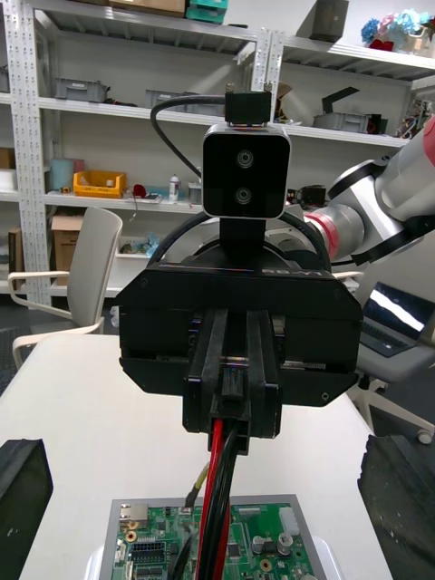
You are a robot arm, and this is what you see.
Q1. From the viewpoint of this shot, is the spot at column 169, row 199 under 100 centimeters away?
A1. No

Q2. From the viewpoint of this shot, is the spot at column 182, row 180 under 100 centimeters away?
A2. No

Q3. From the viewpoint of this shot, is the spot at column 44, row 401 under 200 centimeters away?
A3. Yes

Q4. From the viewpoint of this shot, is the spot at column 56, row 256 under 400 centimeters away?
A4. Yes

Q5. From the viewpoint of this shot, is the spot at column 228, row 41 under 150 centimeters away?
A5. No

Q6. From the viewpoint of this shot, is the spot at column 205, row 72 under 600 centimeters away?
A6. Yes

